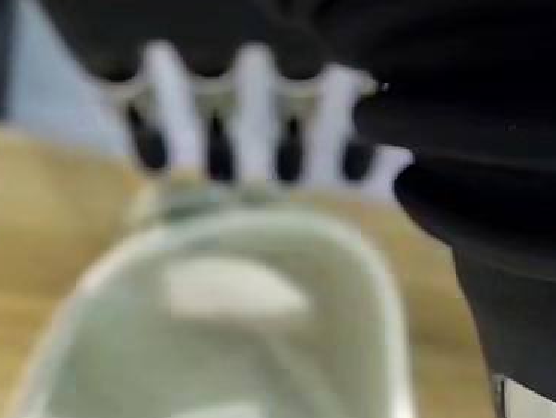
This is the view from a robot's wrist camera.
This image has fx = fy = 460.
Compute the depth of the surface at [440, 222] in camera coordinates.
8.5 cm

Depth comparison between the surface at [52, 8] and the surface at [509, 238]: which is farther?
the surface at [52, 8]

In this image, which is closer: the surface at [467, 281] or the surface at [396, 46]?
the surface at [396, 46]

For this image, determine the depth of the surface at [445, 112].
6.8 cm

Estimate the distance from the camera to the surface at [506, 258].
7.5 cm

